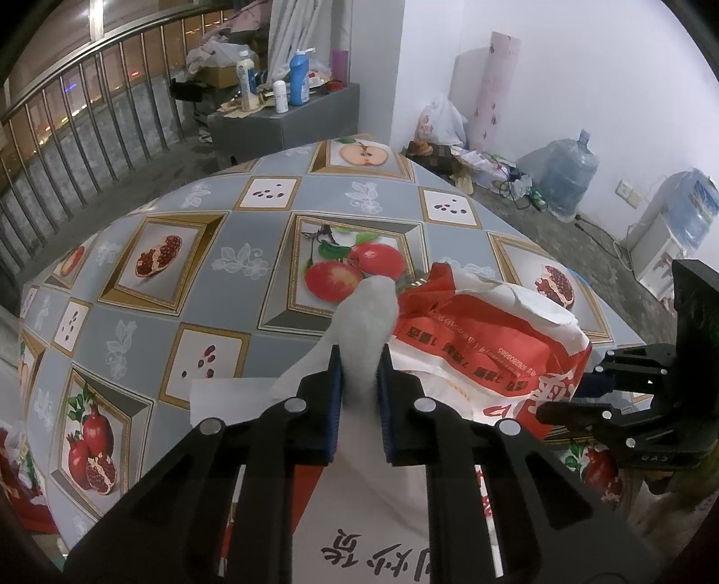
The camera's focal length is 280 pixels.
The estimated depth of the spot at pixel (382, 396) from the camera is 8.6 centimeters.
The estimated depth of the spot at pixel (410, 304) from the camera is 12.5 centimeters.
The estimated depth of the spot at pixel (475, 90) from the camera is 117.2 centimeters.
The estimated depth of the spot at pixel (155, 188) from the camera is 116.3 centimeters.
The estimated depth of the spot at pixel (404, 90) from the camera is 102.2 centimeters.
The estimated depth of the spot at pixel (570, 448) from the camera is 14.1 centimeters.
